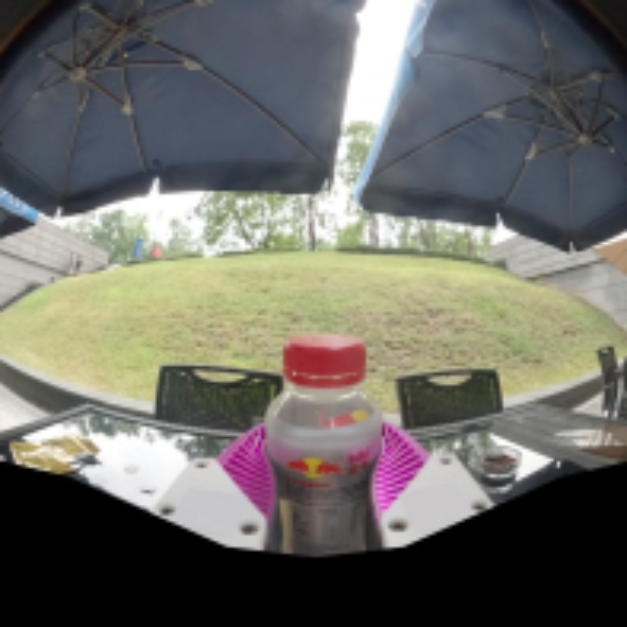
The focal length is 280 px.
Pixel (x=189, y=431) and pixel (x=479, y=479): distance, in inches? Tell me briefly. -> Straight-line distance, pixel (x=189, y=431) to pixel (x=479, y=479): 27.1 in.
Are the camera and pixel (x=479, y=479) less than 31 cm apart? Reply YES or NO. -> NO
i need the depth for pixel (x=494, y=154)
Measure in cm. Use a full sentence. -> The camera sees pixel (x=494, y=154) at a depth of 135.5 cm.
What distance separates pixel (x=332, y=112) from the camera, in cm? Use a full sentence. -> Measured from the camera, pixel (x=332, y=112) is 123.9 cm away.
